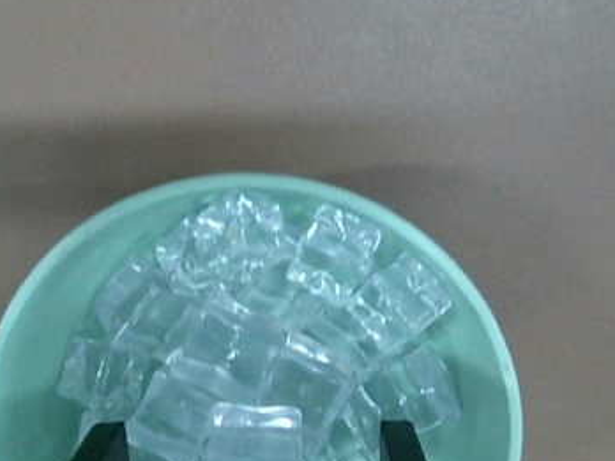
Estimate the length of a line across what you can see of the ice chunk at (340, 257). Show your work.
Actual size ~ 2.1 cm
Endpoints: (302, 236), (367, 272)
Apparent size = sqrt((367 - 302)**2 + (272 - 236)**2) = 74 px
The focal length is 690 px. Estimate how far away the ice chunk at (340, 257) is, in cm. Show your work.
Depth = focal length * actual size / apparent size = 690 * 2.1 / 74 = 19.6 cm
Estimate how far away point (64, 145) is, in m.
0.215
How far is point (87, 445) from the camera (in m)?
0.142
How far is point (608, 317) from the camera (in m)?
0.221
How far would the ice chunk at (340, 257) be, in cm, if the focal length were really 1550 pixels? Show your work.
Depth = focal length * actual size / apparent size = 1550 * 2.1 / 74 = 44.0 cm
